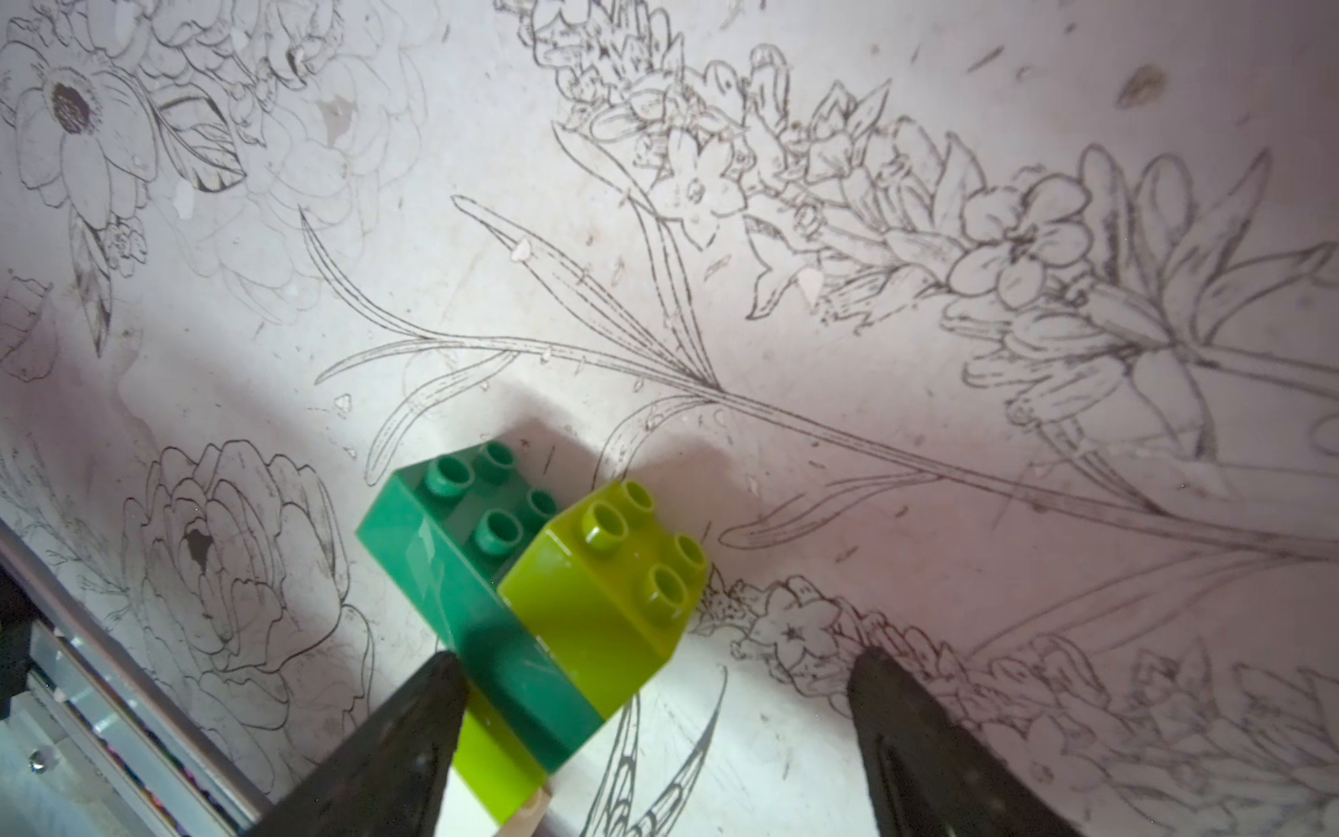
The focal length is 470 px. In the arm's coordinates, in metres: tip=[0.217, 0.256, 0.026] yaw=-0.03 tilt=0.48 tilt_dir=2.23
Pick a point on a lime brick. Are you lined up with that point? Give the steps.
Lime brick: at (602, 585)
Where the gripper would land: (687, 624)
Gap right in the image ≈ -0.008 m
Gap up in the image ≈ 0.022 m
Image right, in the arm's axes = (cos(yaw), sin(yaw)) = (cos(-0.03), sin(-0.03)) = (1.000, -0.030)
Image up, in the arm's axes = (-sin(yaw), cos(yaw)) = (0.030, 1.000)
Move = gap right × image right + gap up × image up = -0.008 × (1.000, -0.030) + 0.022 × (0.030, 1.000) = (-0.007, 0.022) m
New position = tip + move = (0.217, 0.256) + (-0.007, 0.022) = (0.210, 0.278) m
Distance to move = √((-0.007)² + 0.022²) = 0.023 m
Lined up (within 0.02 m)? 0.023 ≥ 0.02, so no
